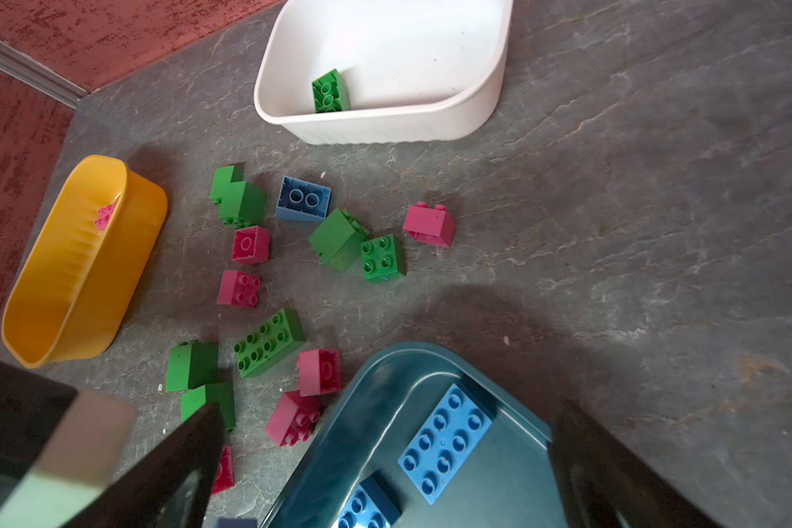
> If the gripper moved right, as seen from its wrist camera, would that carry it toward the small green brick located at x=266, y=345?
No.
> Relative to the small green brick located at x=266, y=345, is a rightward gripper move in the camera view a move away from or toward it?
Away from.
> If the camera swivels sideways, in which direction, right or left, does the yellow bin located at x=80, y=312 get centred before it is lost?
Left.
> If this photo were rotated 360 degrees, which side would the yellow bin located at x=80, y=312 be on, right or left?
Left.
